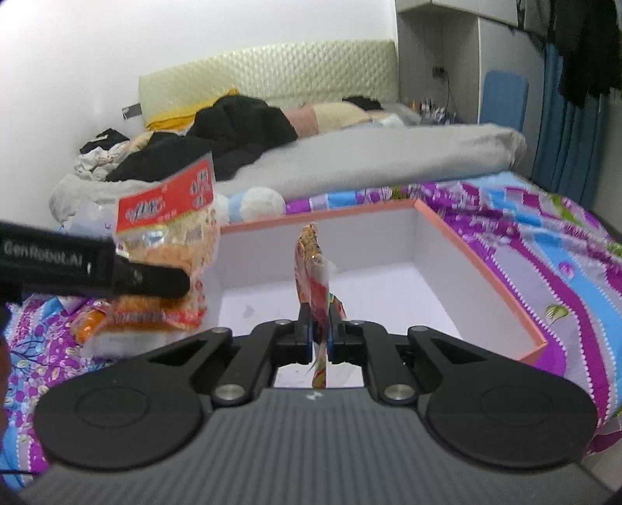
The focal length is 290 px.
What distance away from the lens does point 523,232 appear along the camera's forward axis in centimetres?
47.2

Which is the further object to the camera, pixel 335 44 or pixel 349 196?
pixel 335 44

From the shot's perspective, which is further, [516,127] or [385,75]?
[385,75]

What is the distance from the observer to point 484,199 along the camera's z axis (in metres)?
0.579

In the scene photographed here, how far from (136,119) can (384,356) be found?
2281 millimetres

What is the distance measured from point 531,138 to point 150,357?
250.2cm

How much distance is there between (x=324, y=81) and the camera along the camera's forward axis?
169.4 cm

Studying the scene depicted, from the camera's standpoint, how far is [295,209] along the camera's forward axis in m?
0.601

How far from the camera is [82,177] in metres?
0.795

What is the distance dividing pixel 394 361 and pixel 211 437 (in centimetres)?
4.9

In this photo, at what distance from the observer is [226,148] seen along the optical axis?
84.3 cm

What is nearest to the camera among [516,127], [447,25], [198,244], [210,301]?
[198,244]

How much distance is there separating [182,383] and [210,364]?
0.015 m

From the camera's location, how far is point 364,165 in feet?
2.279

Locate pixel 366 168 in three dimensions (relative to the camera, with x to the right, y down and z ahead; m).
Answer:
(0.123, -0.175, 0.684)

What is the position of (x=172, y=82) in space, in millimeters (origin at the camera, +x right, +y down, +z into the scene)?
(-955, -1055, 1545)

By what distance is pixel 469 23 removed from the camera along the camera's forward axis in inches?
49.49

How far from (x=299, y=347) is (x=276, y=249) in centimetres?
35.1

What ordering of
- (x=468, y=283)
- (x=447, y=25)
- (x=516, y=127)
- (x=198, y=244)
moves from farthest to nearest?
(x=447, y=25) > (x=516, y=127) > (x=468, y=283) > (x=198, y=244)

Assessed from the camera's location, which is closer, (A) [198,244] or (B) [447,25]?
(A) [198,244]

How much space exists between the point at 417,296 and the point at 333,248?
0.488 feet

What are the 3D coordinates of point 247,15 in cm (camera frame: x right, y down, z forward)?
(-45.9, -150.3, 146.1)

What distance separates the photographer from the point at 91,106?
1.497 meters
